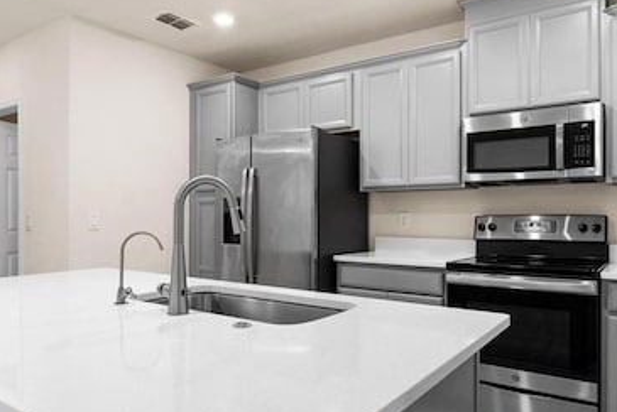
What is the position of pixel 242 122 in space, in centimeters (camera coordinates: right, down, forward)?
(-52, -66, 417)

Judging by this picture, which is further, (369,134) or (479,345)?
(369,134)

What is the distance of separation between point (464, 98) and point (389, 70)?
583 mm

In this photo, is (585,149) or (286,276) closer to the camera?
(585,149)

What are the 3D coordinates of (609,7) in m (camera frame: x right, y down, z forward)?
(1.58, -1.04, 2.85)

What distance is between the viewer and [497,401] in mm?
2801

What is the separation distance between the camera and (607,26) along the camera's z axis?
285 cm

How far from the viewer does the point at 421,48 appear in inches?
138

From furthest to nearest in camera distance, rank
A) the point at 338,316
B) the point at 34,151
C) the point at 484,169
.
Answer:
the point at 34,151 → the point at 484,169 → the point at 338,316

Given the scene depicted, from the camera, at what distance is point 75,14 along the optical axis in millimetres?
3572

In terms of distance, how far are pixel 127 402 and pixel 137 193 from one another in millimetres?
3382

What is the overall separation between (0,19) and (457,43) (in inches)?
123

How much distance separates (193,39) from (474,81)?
213 centimetres

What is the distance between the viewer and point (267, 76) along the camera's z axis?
4.77m

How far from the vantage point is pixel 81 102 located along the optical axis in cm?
361

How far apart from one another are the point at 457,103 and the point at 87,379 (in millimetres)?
2932

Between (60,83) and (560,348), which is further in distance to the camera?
(60,83)

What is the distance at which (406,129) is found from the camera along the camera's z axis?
11.7 feet

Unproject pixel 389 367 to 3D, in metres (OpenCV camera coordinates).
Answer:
(0.15, 0.30, 0.95)

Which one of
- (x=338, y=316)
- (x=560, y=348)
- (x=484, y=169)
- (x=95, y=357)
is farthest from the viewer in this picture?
(x=484, y=169)

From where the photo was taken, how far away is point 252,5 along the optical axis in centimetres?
345

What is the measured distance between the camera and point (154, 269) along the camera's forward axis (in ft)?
13.5

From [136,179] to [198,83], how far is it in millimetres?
973
